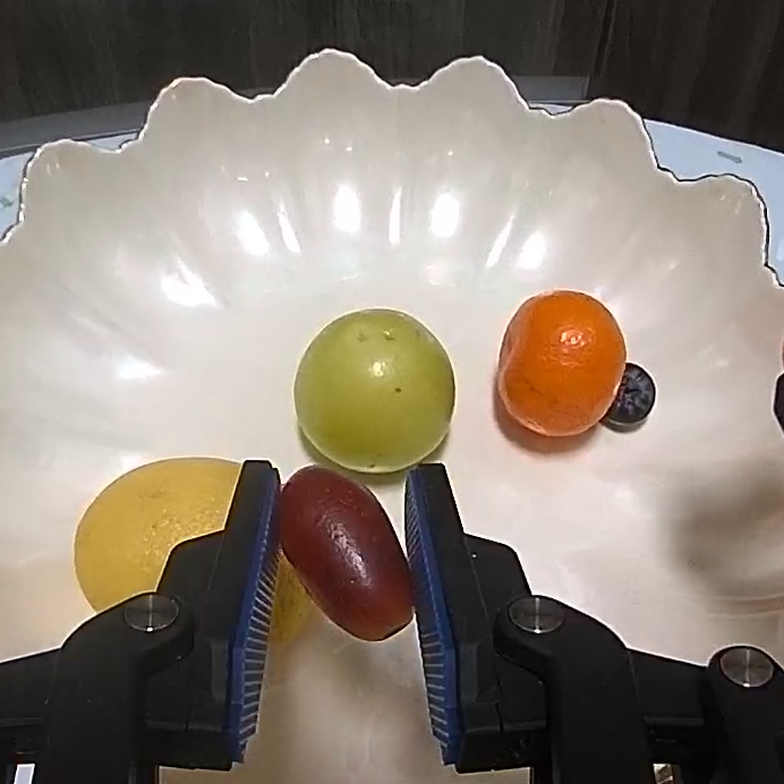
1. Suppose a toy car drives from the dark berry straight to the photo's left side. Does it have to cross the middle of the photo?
yes
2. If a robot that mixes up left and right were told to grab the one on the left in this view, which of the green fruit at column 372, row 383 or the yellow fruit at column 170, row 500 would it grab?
the green fruit
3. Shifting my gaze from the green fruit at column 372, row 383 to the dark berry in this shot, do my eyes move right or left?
right
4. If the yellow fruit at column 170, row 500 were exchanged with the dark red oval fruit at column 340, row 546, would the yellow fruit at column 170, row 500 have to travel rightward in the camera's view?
yes
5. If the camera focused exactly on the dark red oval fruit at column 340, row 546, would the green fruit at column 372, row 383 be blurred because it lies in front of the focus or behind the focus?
behind the focus
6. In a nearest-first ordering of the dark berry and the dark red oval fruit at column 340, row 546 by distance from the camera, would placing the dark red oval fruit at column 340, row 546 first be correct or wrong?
correct
